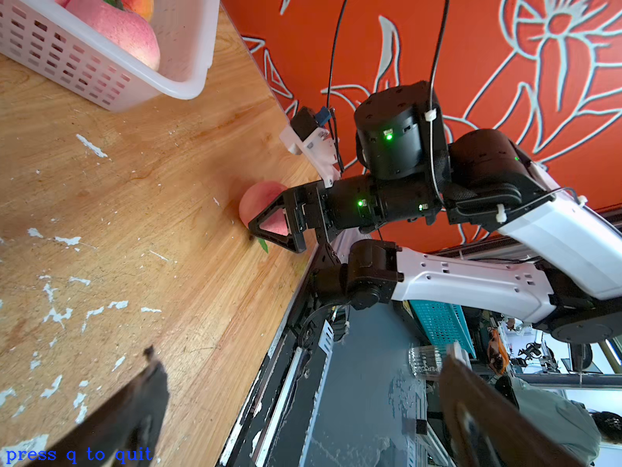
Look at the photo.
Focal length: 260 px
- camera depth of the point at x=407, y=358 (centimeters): 74.7
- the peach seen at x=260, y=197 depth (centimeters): 33.8
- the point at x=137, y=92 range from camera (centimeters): 21.7
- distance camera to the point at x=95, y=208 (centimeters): 22.6
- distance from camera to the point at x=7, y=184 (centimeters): 18.2
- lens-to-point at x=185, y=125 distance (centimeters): 33.1
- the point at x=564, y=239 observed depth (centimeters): 26.6
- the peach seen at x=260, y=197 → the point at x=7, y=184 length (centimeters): 22.6
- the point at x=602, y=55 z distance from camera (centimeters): 44.6
